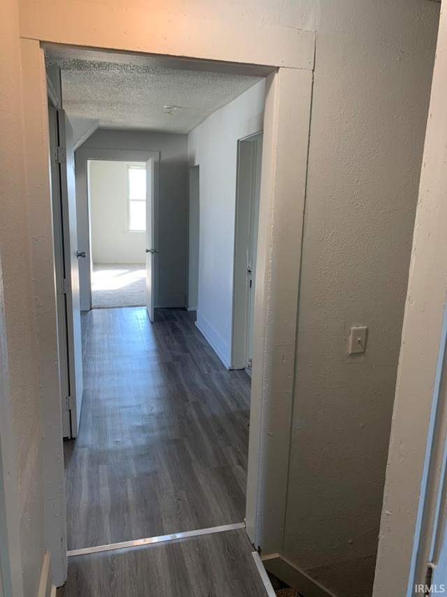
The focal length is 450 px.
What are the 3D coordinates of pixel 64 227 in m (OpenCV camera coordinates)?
(-0.98, -0.43, 2.76)

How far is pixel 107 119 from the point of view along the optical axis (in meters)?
5.00

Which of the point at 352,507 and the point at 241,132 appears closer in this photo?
the point at 352,507

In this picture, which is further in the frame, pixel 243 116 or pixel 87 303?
pixel 87 303

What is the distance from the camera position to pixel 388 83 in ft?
5.79

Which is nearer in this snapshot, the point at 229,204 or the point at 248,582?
the point at 248,582

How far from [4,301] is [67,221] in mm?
1803

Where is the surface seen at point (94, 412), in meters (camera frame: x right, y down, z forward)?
(-0.98, 0.86, 3.39)

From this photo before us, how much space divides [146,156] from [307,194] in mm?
4648

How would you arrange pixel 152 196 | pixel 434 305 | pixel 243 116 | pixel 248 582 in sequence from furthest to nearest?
pixel 152 196
pixel 243 116
pixel 248 582
pixel 434 305

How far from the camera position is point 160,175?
6082 mm

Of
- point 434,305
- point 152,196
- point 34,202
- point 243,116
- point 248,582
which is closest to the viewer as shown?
point 434,305

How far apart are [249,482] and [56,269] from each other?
66.8 inches

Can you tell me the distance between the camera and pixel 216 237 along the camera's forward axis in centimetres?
474

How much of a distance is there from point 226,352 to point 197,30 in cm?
320

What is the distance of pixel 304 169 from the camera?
1728 mm

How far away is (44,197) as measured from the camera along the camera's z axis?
5.03 feet

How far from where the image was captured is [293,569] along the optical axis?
2.08 metres

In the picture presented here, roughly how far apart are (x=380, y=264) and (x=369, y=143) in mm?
497

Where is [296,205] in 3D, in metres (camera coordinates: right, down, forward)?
(0.28, -0.36, 1.75)

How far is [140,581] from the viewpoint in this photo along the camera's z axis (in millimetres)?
1875

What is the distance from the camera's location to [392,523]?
0.86m

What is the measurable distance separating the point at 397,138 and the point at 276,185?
56cm
